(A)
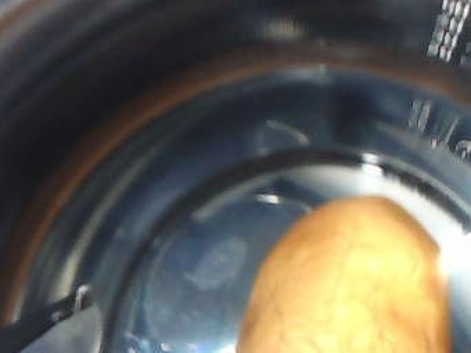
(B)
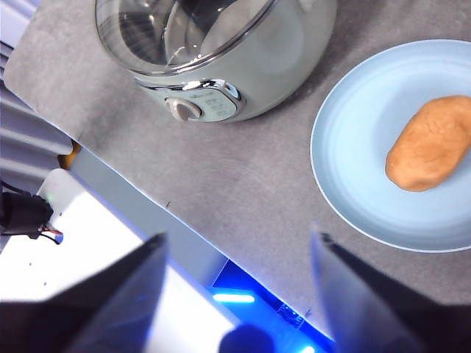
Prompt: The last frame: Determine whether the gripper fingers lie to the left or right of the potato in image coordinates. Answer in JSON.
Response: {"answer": "left"}

